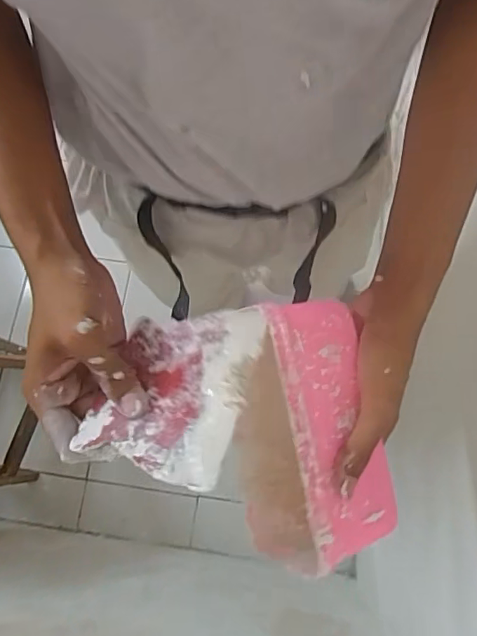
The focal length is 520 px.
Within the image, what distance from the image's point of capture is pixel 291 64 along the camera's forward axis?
1.041ft

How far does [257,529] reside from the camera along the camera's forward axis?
42.9 centimetres

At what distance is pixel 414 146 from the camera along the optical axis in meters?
0.389

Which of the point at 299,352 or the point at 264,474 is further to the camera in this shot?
the point at 264,474

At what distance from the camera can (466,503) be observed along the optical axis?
2.293 feet

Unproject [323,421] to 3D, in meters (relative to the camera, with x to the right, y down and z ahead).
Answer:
(0.059, 0.068, 0.362)

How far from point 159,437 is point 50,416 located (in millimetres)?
76

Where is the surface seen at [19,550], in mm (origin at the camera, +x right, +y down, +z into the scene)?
(-439, 460, 1111)

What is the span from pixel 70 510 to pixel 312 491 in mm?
1197

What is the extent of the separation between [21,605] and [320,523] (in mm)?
740

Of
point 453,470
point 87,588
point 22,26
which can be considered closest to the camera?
point 22,26

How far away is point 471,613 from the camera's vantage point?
2.175 ft

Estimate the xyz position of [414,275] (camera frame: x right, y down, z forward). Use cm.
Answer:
(12.9, -3.3, 37.2)

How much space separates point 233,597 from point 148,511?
50.2 centimetres

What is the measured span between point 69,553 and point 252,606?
1.452 feet

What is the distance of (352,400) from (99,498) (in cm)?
117.6

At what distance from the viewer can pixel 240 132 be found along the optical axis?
36.2cm

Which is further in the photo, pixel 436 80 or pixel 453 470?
pixel 453 470

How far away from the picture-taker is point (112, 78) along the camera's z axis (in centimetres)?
35.1

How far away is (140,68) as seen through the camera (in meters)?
0.314

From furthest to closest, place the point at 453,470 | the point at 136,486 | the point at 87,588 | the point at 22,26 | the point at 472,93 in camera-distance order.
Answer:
1. the point at 136,486
2. the point at 87,588
3. the point at 453,470
4. the point at 22,26
5. the point at 472,93

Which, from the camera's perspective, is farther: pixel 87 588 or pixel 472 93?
pixel 87 588

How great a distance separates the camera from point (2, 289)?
169.5 centimetres
